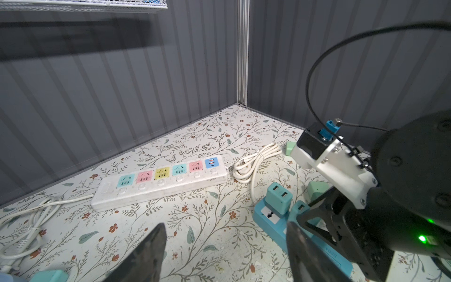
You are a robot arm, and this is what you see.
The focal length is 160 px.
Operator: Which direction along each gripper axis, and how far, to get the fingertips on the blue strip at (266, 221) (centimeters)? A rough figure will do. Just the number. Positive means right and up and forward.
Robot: [8, -16, 13]
